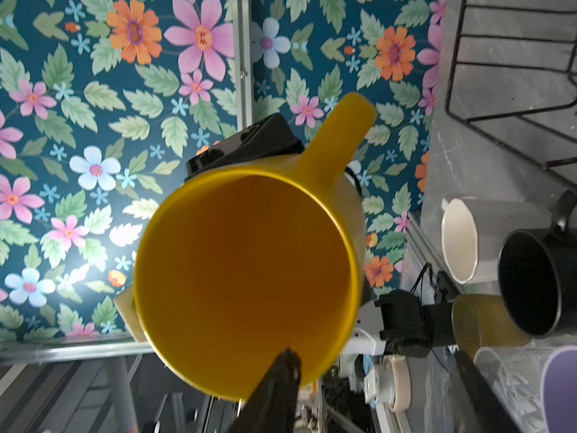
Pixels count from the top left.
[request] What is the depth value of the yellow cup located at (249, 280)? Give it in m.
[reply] 0.187
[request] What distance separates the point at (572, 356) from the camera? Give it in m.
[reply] 0.181
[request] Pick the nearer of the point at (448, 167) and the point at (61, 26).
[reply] point at (448, 167)
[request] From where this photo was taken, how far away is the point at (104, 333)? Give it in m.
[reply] 0.968
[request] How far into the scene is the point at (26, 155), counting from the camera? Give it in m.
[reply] 0.795
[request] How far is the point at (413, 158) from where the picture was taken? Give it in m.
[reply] 0.766
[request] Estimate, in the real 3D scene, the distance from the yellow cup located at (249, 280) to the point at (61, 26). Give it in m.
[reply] 0.723
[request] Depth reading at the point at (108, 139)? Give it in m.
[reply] 0.775
